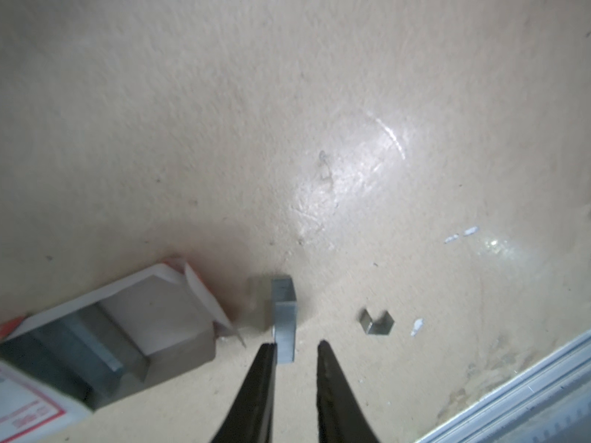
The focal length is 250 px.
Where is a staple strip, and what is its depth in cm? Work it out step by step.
Location: (283, 318)
Opposite edges: (281, 275), (288, 362)
Size in the image = √((288 - 281)² + (362 - 275)²) = 87 px
Real size ≈ 3.3 cm
Distance from the camera = focal length · real size / size in the image = 250 · 3.3 / 87 = 9.5 cm
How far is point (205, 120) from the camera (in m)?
0.069
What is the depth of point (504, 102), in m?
0.087
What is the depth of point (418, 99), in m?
0.080
